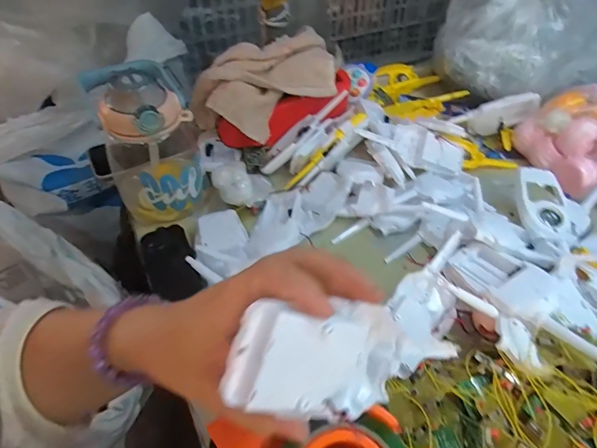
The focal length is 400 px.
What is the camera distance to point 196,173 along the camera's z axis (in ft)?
1.725

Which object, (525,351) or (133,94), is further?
(133,94)

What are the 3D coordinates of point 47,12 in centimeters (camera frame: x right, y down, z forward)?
(-40.1, -34.0, 65.8)

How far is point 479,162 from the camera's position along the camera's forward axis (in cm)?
60.4

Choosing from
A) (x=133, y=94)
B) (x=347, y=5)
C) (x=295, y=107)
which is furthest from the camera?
(x=347, y=5)

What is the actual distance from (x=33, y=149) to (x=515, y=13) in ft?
2.668

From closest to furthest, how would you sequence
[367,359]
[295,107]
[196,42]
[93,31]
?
[367,359] → [295,107] → [93,31] → [196,42]

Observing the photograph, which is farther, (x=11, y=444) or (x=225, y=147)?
(x=225, y=147)

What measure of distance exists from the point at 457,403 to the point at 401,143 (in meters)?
0.367

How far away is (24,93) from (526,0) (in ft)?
2.604

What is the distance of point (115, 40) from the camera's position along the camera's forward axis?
2.417ft

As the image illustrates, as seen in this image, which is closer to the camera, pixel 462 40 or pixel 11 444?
pixel 11 444

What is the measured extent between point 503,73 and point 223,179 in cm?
48.2

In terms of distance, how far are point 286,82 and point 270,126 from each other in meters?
0.068

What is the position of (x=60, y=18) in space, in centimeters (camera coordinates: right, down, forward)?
(-38.8, -33.7, 67.3)

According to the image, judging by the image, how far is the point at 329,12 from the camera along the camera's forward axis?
1.192m

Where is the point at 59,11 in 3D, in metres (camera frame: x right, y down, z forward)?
(-0.384, -0.344, 0.661)

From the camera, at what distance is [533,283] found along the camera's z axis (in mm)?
359

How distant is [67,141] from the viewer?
2.226 ft

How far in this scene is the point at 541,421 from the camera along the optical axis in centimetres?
31.3

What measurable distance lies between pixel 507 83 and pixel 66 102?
698 millimetres

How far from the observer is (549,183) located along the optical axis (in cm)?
48.6

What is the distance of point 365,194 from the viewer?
521 millimetres
